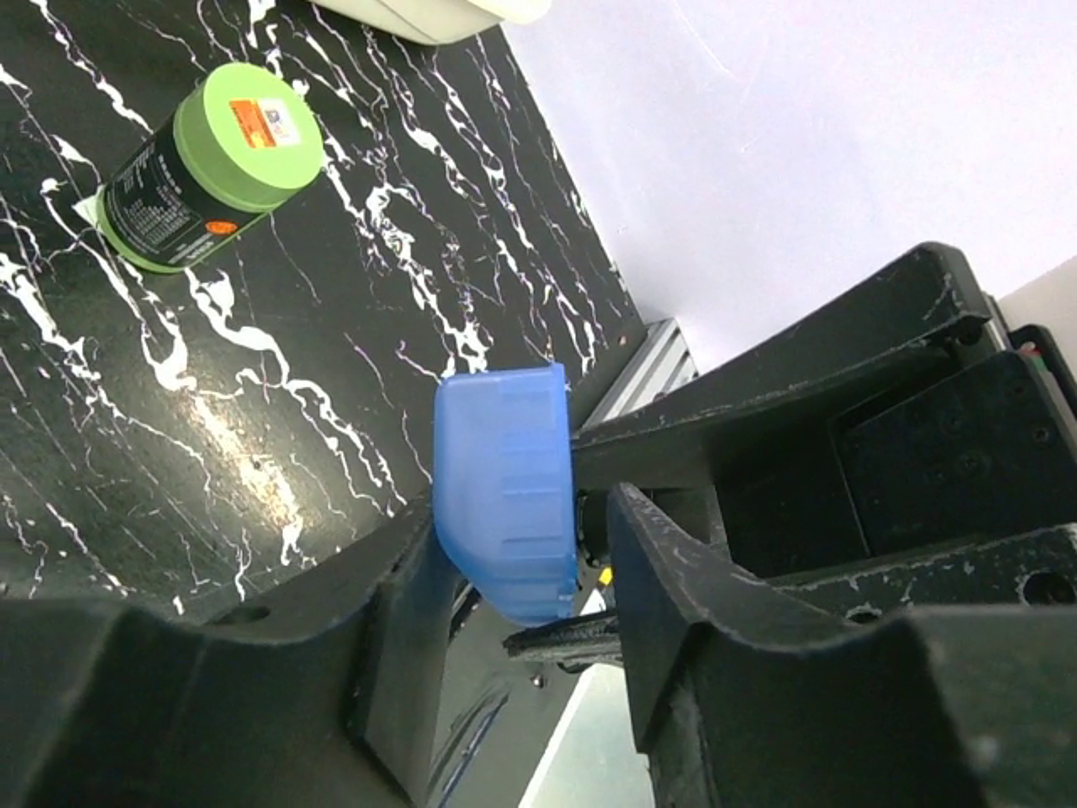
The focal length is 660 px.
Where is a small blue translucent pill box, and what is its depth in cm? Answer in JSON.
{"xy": [502, 450], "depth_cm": 10.9}
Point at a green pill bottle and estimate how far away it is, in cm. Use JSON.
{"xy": [238, 147], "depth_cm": 23.8}
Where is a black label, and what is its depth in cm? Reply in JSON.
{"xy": [165, 217], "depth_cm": 26.9}
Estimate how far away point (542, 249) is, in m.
0.573
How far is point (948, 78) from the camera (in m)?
0.531
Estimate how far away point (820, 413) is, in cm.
16.3
